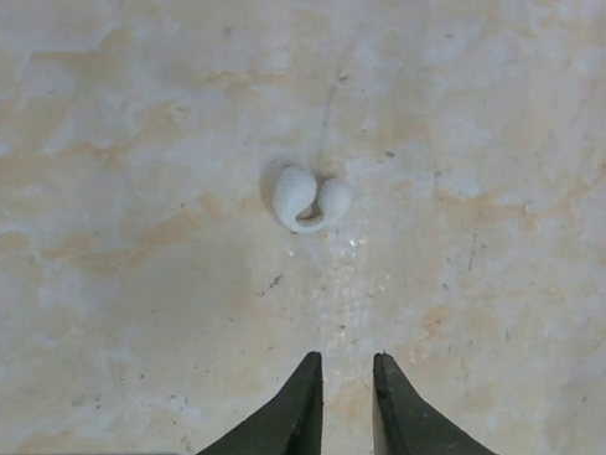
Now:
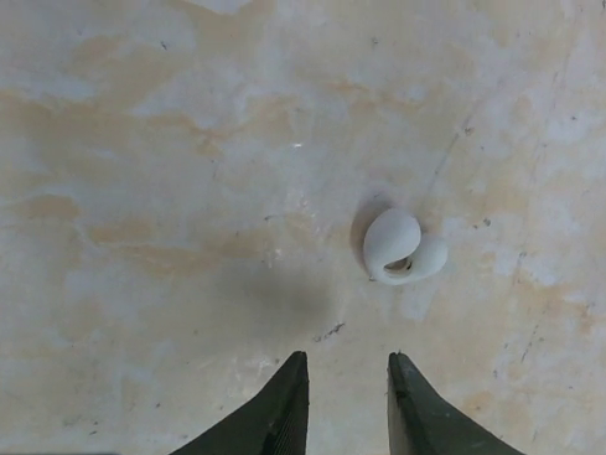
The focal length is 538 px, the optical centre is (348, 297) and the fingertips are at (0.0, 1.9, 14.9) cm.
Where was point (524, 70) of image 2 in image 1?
[381, 8]
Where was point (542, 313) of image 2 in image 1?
[476, 222]
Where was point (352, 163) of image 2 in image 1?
[242, 139]
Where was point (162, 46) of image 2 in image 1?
[49, 93]
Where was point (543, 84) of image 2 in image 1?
[405, 14]
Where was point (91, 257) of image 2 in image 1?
[50, 272]
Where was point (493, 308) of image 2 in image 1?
[423, 229]
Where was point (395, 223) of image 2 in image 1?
[290, 182]
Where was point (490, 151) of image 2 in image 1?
[371, 91]
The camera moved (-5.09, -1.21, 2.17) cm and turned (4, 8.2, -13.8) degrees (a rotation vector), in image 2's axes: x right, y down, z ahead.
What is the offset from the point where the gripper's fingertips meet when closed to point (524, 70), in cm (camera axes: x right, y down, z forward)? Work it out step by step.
Same point in image 1: (381, 8)
Lens distortion: small
Corrected for the turn = (381, 8) rotated by (-4, -8.2, 13.8) degrees = (366, 63)
Parallax in x = 366 − 524 = -158 px
Pixels from centre = 366 − 348 = 18 px
Depth = (focal length × move right − pixels from centre × move ahead) / parallax = (538 × (-5.09) − 18 × 2.17) / (-158) = (-2738.42 − 39.06) / (-158) = -2777.48 / (-158) = 17.6 cm
Right of the camera = (x − centre x) × depth / focal length = (524 − 348) × 17.6 / 538 = 5.8 cm
Down from the camera = (y − centre y) × depth / focal length = (70 − 297) × 17.6 / 538 = -7.4 cm
From the fingertips = (right, down, depth) − fingertips = (5.8, -7.4, 17.6) − (0.0, 1.9, 14.9) = (5.8, -9.3, 2.7) cm
Would the fingertips close on that exact spot? no
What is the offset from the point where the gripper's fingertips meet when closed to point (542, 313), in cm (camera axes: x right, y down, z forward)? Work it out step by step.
Same point in image 1: (476, 222)
Lens distortion: small
Corrected for the turn = (476, 222) rotated by (-4, -8.2, 13.8) degrees = (406, 284)
Parallax in x = 406 − 542 = -136 px
Pixels from centre = 406 − 348 = 58 px
Depth = (focal length × move right − pixels from centre × move ahead) / parallax = (538 × (-5.09) − 58 × 2.17) / (-136) = (-2738.42 − 125.86) / (-136) = -2864.28 / (-136) = 21.1 cm
Right of the camera = (x − centre x) × depth / focal length = (542 − 348) × 21.1 / 538 = 7.6 cm
Down from the camera = (y − centre y) × depth / focal length = (313 − 297) × 21.1 / 538 = 0.6 cm
From the fingertips = (right, down, depth) − fingertips = (7.6, 0.6, 21.1) − (0.0, 1.9, 14.9) = (7.6, -1.3, 6.2) cm
Would the fingertips close on that exact spot? no
